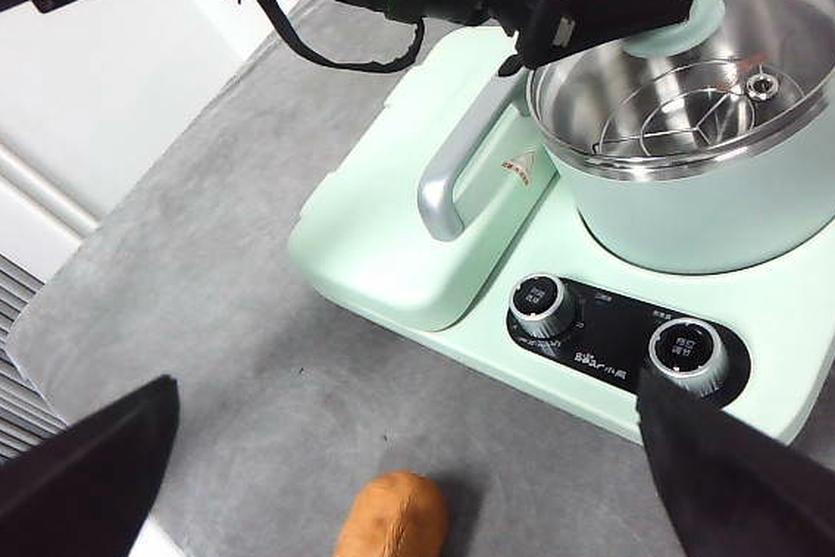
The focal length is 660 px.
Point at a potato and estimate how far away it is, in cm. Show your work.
Location: (393, 532)
Edge pixels: (341, 530), (447, 530)
Apparent span = 447 − 341 = 106 px
Physical span ≈ 6.1 cm
Distance = focal length × physical span / apparent span = 660 × 6.1 / 106 = 38.0 cm
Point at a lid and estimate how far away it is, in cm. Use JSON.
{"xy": [619, 113], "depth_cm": 34.9}
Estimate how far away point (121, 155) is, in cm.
147.6
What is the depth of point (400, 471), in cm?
43.3
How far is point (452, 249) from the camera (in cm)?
40.8
